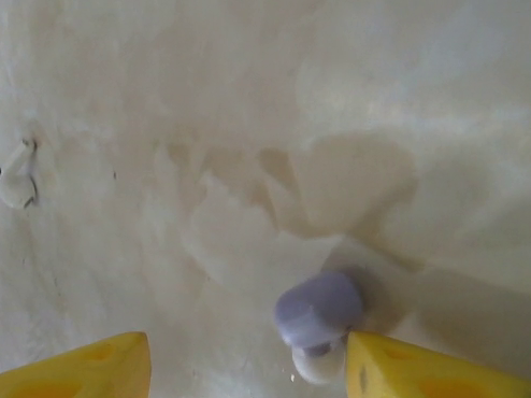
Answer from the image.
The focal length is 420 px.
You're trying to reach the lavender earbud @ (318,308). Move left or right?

Right.

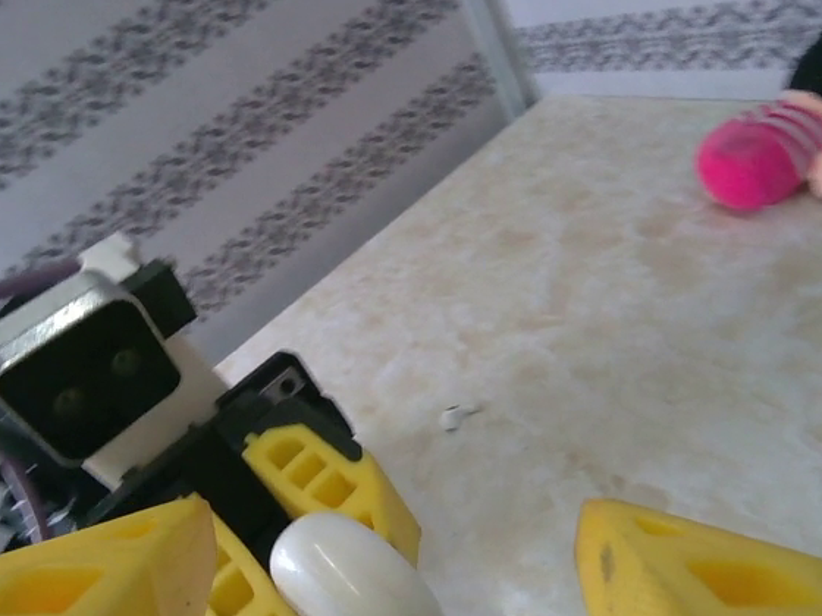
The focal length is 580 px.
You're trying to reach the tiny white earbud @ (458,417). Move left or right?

Right.

